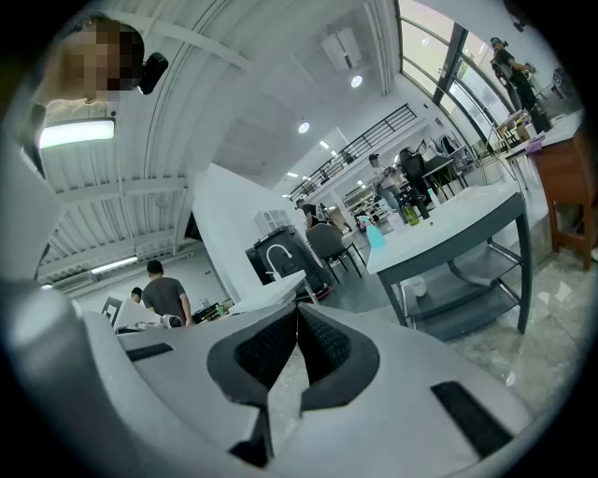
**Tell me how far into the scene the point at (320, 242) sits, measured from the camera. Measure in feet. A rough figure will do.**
6ft.

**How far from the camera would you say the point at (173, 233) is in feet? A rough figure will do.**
9ft.

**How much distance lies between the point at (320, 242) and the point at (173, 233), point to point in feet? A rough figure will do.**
12ft.

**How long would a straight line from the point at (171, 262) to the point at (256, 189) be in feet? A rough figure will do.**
11ft.

